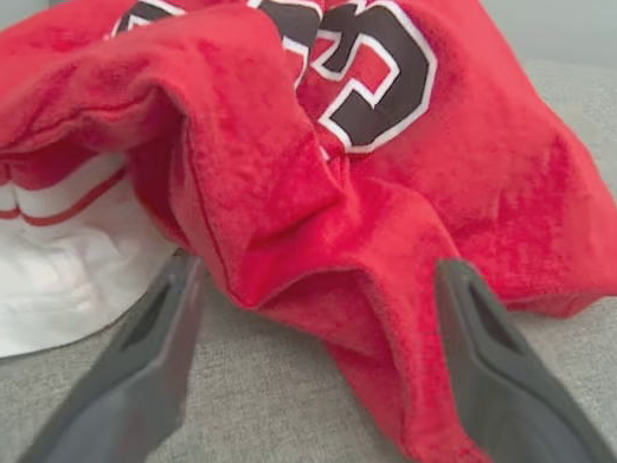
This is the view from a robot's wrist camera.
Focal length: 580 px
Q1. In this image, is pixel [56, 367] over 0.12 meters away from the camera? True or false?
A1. true

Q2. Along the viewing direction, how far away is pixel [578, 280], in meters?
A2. roughly 0.194 meters

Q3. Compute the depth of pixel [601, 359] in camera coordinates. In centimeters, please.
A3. roughly 22.0 centimeters

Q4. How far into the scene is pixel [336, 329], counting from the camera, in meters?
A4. roughly 0.162 meters

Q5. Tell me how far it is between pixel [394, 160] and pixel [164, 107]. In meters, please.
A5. roughly 0.075 meters

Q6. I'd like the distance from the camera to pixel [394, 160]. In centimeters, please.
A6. roughly 17.6 centimeters

